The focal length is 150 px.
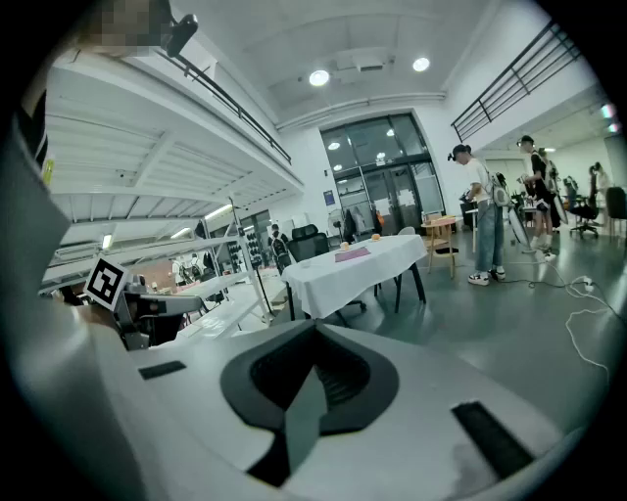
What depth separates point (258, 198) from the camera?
4698mm

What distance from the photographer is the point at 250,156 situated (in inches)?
80.12

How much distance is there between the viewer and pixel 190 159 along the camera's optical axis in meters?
1.765

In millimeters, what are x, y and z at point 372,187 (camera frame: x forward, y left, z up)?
(4582, -1955, 1950)

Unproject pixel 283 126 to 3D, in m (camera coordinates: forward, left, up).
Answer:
(4.236, 1.082, 4.120)

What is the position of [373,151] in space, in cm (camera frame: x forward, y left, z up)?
(441.8, -205.7, 328.3)

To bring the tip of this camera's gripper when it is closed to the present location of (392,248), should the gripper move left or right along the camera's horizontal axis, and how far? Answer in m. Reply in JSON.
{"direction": "right", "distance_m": 0.594}

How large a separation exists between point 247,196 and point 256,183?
0.852 m

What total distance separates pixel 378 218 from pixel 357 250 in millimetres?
3606

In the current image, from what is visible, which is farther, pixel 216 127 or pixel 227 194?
pixel 227 194

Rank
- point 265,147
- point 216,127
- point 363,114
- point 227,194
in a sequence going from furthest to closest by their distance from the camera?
point 363,114
point 227,194
point 265,147
point 216,127

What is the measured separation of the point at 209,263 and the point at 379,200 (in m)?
4.928

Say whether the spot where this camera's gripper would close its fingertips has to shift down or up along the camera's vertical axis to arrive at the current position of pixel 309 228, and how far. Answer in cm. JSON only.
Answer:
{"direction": "up", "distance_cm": 28.1}

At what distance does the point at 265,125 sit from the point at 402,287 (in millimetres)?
5132

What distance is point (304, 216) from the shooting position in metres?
4.621

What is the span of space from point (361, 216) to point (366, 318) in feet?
11.884

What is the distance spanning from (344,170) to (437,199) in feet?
11.405

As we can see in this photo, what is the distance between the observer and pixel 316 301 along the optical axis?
82.5 cm

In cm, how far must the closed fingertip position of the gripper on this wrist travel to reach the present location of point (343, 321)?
154.4

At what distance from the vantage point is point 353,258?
3.525 ft

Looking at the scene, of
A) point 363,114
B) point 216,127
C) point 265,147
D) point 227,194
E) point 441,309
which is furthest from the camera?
point 363,114

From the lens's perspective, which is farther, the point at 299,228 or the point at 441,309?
the point at 299,228

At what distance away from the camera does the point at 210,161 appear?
208.3 cm

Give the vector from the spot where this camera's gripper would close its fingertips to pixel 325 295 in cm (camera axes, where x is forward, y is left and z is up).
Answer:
(73.8, -7.2, -24.4)

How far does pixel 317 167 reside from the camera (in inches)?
181.54

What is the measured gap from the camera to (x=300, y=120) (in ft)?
13.381

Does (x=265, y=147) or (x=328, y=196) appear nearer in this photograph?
(x=265, y=147)
